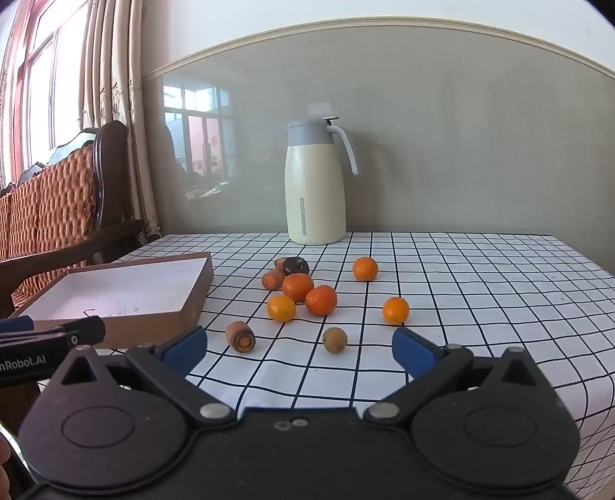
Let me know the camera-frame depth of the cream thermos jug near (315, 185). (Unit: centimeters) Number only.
57.1
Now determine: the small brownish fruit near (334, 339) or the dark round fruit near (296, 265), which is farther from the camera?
dark round fruit
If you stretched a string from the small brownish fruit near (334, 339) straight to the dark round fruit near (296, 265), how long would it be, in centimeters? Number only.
19.0
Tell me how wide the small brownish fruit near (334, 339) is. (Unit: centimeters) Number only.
2.5
